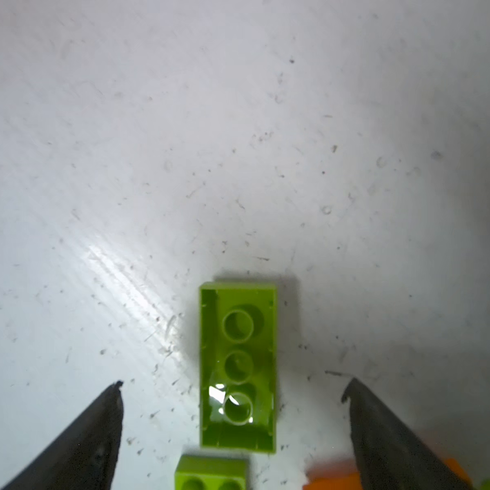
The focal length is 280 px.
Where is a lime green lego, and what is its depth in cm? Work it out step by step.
Position in the image: (237, 305)
Endpoints: (238, 282), (238, 448)
Apparent size = 448 − 282 = 166 px
Actual size ≈ 6.5 cm
Distance = focal length × actual size ÷ apparent size = 280 × 6.5 ÷ 166 = 11.0 cm
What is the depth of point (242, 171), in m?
0.121
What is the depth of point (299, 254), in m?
0.121
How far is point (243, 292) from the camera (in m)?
0.114
